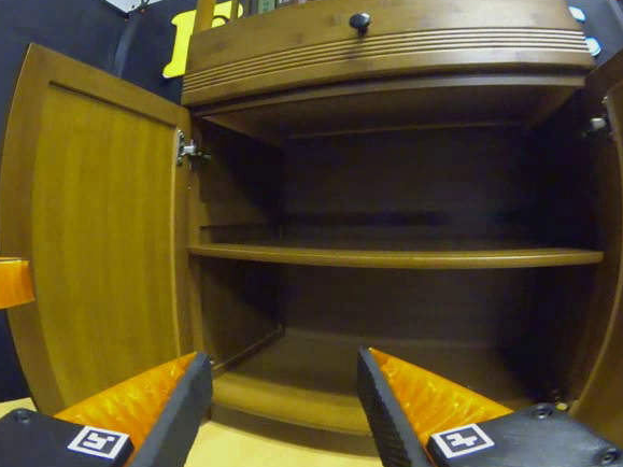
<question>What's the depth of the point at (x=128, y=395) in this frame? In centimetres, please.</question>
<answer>The point at (x=128, y=395) is at a depth of 10.0 centimetres.</answer>
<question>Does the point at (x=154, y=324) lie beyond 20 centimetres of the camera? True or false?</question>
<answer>True</answer>
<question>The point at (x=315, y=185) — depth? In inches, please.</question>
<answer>The z-distance from the camera to the point at (x=315, y=185) is 30.0 inches.</answer>
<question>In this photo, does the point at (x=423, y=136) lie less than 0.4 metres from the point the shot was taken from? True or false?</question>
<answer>False</answer>
